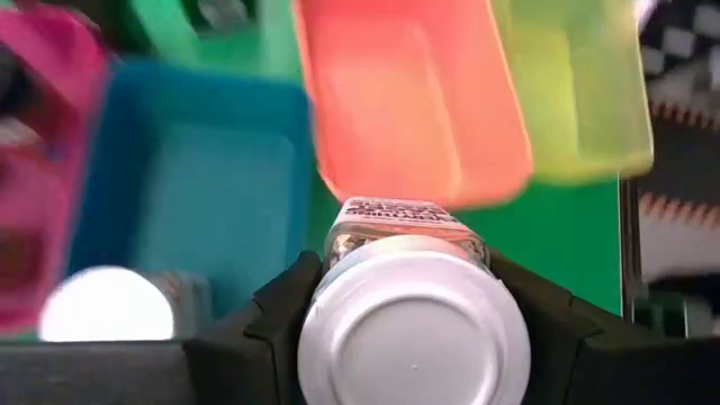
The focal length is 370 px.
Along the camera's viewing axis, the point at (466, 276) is 7 centimeters out.
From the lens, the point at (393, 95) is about 33 centimeters away.
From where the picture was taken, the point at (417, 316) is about 6 centimeters away.
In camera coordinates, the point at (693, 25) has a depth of 49 centimeters.
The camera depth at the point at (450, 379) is 7 centimeters.
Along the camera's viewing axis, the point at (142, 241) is 26 centimeters out.
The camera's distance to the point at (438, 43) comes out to 34 centimeters.
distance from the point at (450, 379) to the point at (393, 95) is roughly 29 centimeters
